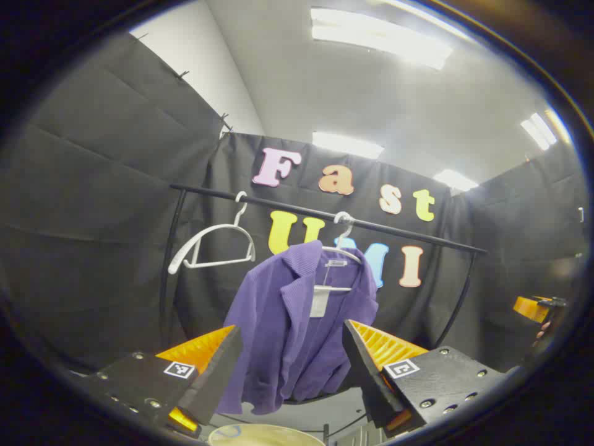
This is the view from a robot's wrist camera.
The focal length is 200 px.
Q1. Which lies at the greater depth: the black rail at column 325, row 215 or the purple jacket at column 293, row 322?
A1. black rail

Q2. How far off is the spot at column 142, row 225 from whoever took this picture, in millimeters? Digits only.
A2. 798

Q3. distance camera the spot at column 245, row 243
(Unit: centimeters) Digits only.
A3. 119.0

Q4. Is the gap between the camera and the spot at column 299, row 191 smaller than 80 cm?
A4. No.

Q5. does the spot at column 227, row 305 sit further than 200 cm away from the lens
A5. No.

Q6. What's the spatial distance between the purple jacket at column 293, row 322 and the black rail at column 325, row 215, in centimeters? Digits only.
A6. 29.2

